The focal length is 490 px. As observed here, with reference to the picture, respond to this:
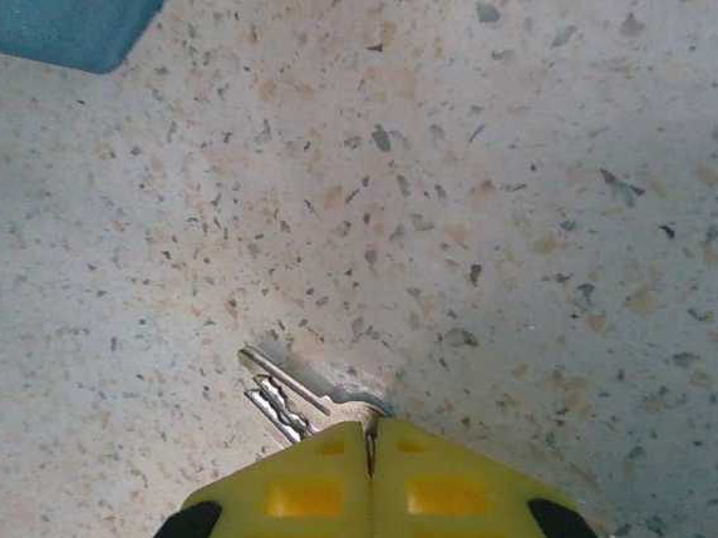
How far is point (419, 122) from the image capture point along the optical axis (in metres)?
0.085

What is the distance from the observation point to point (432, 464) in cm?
7.2

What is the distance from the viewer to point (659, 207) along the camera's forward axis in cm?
7.0

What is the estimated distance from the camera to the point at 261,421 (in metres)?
0.114

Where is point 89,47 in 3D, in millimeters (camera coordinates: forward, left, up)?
(109, 60, 50)

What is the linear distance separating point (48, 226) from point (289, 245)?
87 mm

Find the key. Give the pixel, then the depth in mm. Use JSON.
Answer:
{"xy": [291, 393], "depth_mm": 108}

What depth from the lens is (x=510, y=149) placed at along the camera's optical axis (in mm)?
79

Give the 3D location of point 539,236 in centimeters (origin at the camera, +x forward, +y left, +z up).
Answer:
(7.8, -2.9, 0.5)

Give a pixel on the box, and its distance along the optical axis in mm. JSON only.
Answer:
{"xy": [64, 3], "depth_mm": 97}

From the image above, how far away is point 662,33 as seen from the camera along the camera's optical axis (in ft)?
0.219

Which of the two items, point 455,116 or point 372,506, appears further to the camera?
point 455,116

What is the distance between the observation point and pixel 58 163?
0.137 metres

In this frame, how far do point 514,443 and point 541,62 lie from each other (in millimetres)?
63

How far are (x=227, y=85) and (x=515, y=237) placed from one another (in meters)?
0.068

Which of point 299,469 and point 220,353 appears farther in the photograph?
point 220,353

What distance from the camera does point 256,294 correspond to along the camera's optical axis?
0.357 feet

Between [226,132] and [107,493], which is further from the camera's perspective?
[107,493]

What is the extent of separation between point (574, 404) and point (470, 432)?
0.019 metres

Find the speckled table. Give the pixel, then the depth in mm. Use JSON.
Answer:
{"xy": [527, 148], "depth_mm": 77}
